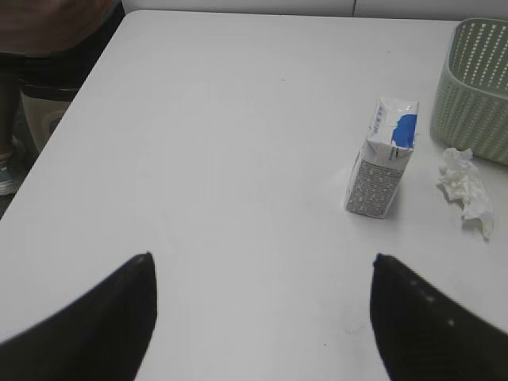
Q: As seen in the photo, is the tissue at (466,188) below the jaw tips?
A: no
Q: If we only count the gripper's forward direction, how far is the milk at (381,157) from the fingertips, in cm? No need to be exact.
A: 22 cm
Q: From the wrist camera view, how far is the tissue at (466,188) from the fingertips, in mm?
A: 352 mm
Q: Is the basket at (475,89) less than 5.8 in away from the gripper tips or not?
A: no
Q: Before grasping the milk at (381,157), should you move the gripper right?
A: yes
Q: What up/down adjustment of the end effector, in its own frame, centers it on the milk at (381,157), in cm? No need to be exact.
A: 3 cm down
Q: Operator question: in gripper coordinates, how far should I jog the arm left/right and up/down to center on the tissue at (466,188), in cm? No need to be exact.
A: 21 cm to the right, then 8 cm down
